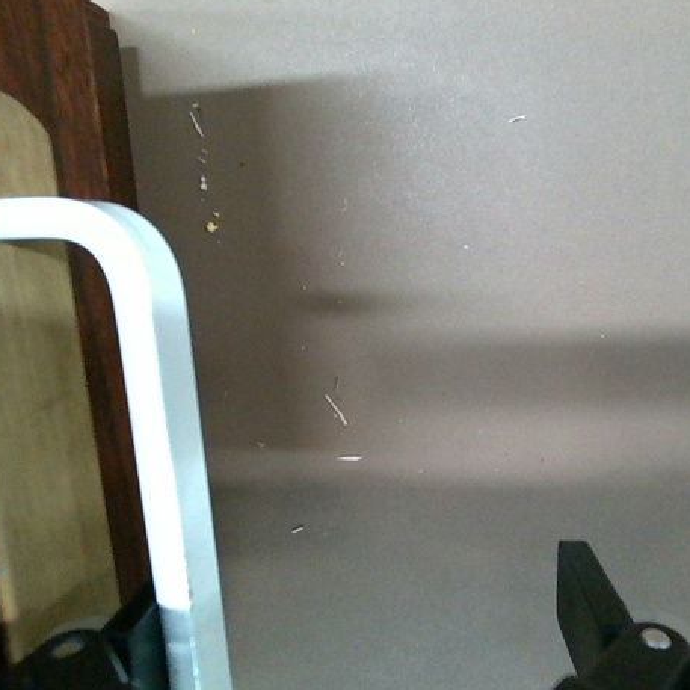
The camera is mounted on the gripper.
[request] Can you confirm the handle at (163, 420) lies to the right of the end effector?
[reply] No.
